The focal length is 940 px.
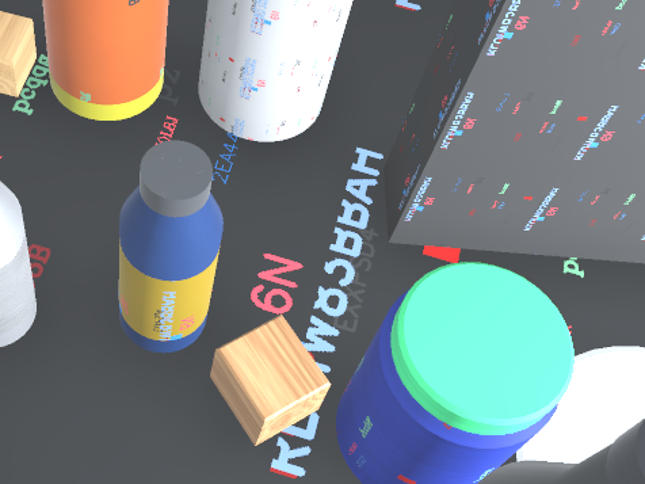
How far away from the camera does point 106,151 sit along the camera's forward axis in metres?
0.541

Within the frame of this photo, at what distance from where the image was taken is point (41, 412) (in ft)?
1.489

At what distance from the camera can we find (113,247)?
0.509 meters

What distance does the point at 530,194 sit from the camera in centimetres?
50.5

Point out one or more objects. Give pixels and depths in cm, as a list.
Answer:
- block [268,378]: 44.8 cm

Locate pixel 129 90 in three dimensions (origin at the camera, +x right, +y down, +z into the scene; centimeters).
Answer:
(-11.1, -8.7, 53.4)

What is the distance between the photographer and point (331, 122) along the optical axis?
58.2 centimetres

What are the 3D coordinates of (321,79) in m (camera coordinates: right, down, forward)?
(-0.001, -0.091, 0.531)

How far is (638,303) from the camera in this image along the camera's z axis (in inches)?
21.84

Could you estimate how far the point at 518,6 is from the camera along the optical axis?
1.275 ft

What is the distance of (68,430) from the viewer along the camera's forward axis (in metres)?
0.452
